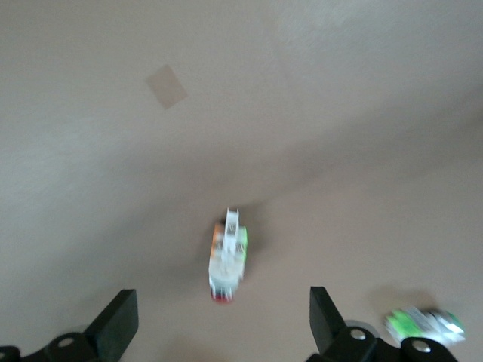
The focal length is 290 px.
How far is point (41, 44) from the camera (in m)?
0.23
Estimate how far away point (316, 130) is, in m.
0.26
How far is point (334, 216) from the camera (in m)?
0.28
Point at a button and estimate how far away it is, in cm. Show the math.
Position in the image: (226, 261)
Edge pixels: (221, 302), (234, 211)
Apparent span = √((234 − 221)² + (302 − 211)²) = 92 px
True span ≈ 8.7 cm
Distance from the camera = focal length × true span / apparent span = 290 × 8.7 / 92 = 27.4 cm
